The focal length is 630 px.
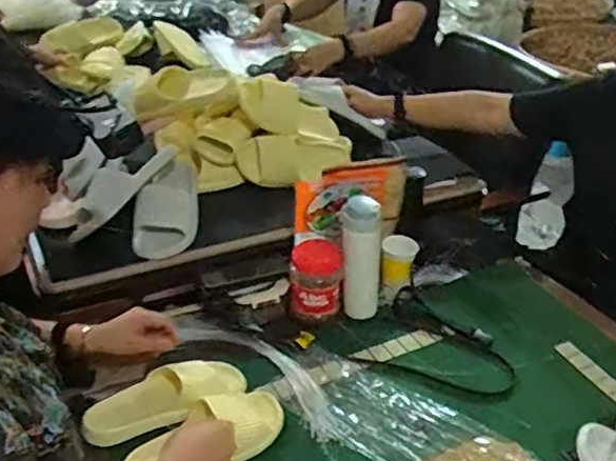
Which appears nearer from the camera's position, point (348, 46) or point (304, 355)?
point (304, 355)

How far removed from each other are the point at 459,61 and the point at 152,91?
0.935m

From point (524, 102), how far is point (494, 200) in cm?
22.1

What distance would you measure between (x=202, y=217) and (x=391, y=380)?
477 millimetres

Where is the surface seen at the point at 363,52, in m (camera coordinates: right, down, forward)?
(0.154, -0.489, 1.789)

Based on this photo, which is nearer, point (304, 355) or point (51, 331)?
point (51, 331)

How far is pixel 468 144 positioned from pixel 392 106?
19.4cm

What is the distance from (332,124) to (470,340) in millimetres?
595

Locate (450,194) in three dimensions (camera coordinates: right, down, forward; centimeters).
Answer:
(29.5, -7.4, 132.1)

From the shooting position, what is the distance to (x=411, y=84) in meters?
1.876

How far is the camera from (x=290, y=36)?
6.848ft

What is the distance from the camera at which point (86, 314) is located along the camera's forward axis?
103.5 centimetres

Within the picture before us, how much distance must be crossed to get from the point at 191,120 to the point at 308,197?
346 millimetres

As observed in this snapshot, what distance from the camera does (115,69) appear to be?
1628mm

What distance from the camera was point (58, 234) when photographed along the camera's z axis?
1.093 metres

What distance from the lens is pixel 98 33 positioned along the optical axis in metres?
1.781

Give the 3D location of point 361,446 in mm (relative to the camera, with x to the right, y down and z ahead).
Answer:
(77, 308, 881)

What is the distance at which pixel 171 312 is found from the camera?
109.5 centimetres

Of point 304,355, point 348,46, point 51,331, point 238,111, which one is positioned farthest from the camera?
point 348,46

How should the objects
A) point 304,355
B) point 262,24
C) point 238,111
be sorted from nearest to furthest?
point 304,355 < point 238,111 < point 262,24

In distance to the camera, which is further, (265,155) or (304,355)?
(265,155)

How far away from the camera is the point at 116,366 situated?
943 mm

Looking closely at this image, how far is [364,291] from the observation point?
43.62 inches
